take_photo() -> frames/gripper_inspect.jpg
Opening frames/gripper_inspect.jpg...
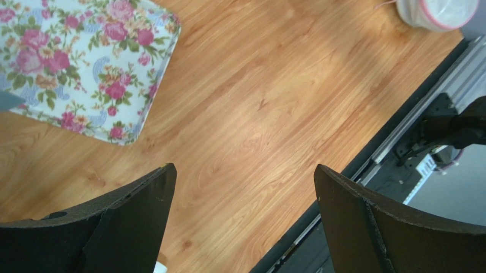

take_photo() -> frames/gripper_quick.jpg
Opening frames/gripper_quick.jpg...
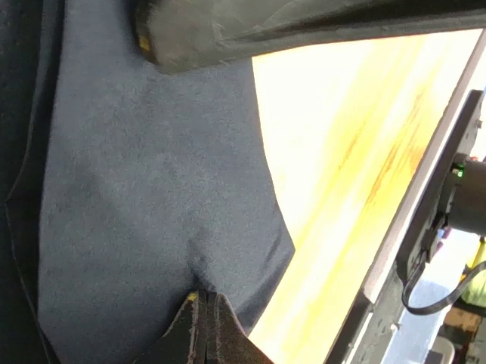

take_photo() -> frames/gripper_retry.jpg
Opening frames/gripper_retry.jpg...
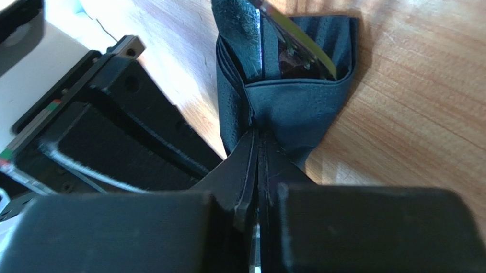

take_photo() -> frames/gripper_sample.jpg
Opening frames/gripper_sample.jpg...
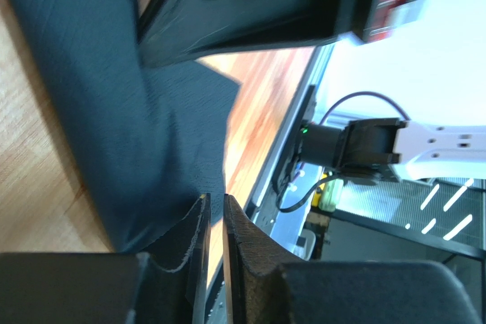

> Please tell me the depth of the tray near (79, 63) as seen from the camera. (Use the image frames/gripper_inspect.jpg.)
The tray near (79, 63) is at a depth of 34.4 centimetres.
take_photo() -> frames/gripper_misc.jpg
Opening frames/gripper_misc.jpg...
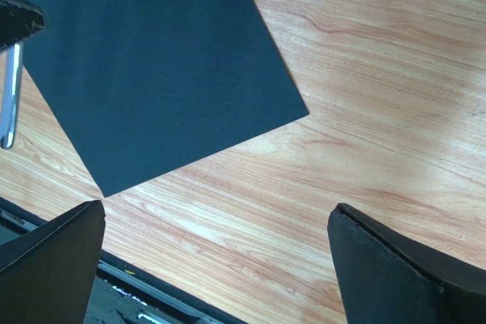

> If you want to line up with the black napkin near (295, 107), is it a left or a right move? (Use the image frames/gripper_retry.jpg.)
To reach the black napkin near (295, 107), the hand has to go right.
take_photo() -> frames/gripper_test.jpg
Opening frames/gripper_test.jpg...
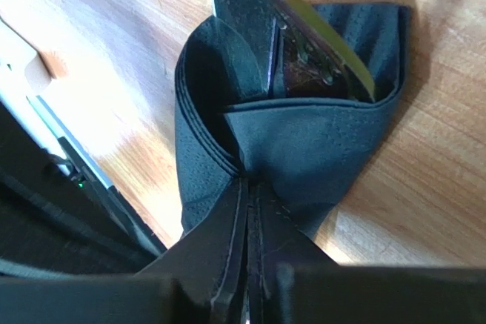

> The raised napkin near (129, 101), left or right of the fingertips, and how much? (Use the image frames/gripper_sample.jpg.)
Relative to the jaws, the side-to-side position of the raised napkin near (129, 101) is 3.5 centimetres to the left.
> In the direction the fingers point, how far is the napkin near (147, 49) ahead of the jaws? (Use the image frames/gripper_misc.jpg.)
Measured along the approach axis, the fingertips are short of the napkin near (147, 49) by 15.6 centimetres.
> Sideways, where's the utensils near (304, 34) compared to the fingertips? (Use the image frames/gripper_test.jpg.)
To be in line with the utensils near (304, 34), the fingertips should slide 1.1 centimetres to the right.
